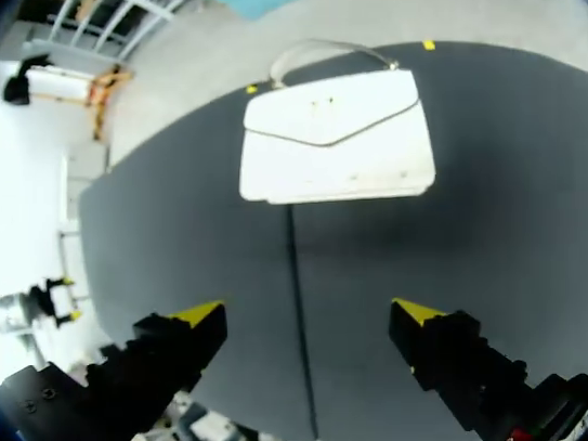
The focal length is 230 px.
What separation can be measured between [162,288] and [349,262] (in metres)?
0.403

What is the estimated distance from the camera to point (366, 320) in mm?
260

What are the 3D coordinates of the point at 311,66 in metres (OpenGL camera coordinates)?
(0.022, 0.216, -0.272)

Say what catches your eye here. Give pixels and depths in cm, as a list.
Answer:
- bag (335, 139): 20.4 cm
- thin handle (329, 49): 25.9 cm

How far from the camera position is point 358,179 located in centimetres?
19.8

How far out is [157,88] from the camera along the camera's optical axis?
1.605 metres

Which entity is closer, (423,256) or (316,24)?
(423,256)

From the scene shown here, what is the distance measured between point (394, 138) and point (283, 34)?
4.632ft

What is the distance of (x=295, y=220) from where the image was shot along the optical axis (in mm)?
293

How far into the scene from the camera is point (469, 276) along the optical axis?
20.6 centimetres

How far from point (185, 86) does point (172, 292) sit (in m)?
1.674

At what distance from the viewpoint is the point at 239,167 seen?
325mm

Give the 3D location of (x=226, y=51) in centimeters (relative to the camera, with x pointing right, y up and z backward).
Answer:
(-49.5, 119.1, -126.1)

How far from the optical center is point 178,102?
4.802 feet

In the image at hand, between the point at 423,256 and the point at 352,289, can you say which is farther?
the point at 352,289

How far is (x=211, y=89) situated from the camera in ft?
4.318

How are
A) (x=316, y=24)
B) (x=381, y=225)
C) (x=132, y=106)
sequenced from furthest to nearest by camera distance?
1. (x=132, y=106)
2. (x=316, y=24)
3. (x=381, y=225)

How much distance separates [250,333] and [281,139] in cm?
29.2
